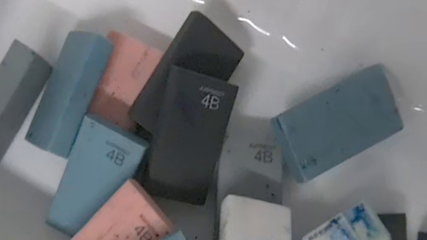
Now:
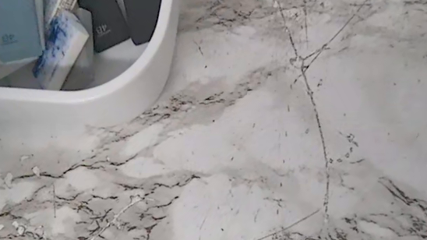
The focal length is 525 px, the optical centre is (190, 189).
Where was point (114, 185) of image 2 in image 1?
out of view
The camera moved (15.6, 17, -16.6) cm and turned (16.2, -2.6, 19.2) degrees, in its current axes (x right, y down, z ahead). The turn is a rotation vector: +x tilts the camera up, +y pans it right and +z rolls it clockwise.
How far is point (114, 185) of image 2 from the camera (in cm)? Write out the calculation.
Match in image 1: out of view, so can't triangulate
Depth by eye ≈ 32.7 cm
